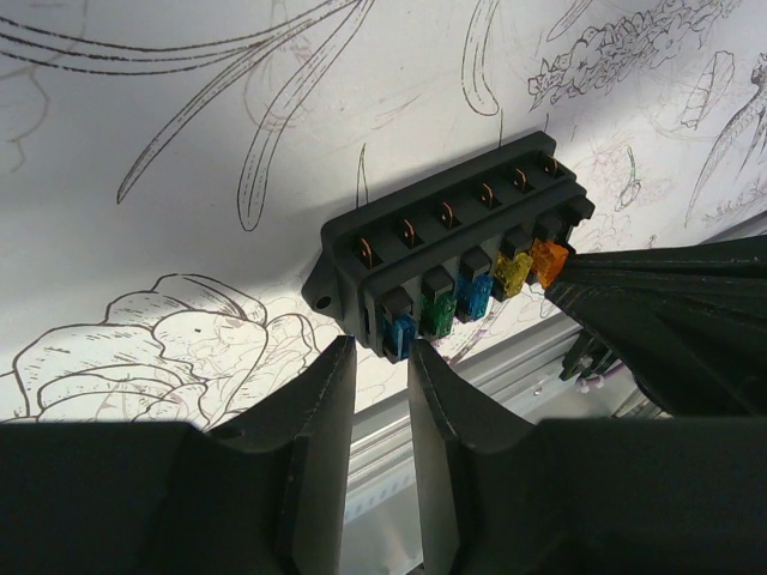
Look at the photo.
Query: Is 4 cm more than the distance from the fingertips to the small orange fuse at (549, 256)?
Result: no
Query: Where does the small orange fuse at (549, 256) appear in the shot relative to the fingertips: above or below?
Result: above
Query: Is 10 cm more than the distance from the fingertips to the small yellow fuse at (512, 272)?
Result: yes
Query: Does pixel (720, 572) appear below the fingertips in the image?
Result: yes
